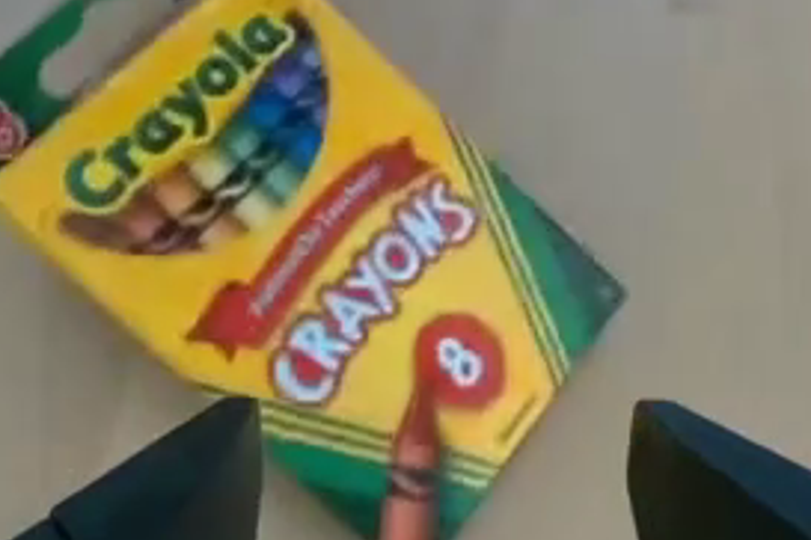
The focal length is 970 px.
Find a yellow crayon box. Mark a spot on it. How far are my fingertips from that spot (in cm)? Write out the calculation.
Where the fingertips would meet: pixel (442, 444), depth: about 11.0 cm
Yellow crayon box: pixel (236, 173), depth: about 16.8 cm
Ahead = object depth - fingertip depth = 16.8 - 11.0 = 5.8 cm
Right of the fingertips: about -3.1 cm
Down from the fingertips: about -3.7 cm
Distance = sqrt(ahead^2 + right^2 + down^2) = sqrt(5.8^2 + (-3.1)^2 + (-3.7)^2) = 7.5 cm
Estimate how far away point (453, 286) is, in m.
0.175
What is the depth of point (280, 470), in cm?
17.7
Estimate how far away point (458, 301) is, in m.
0.175
